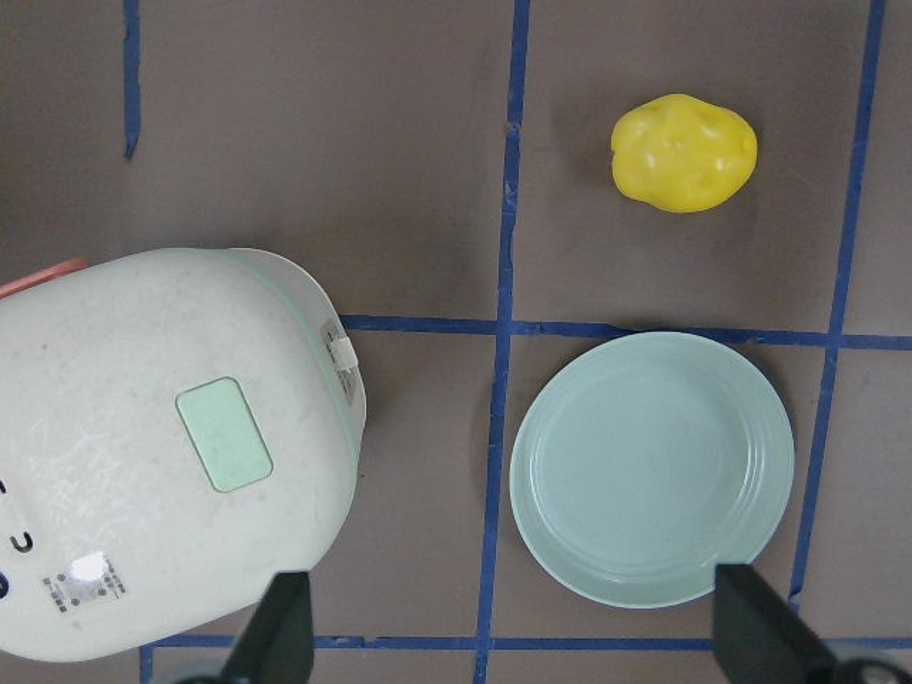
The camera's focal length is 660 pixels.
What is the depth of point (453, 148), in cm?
43.4
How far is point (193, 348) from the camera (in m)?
0.26
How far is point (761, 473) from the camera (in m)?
0.47
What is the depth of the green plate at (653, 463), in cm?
46.0
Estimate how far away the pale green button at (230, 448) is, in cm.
27.1
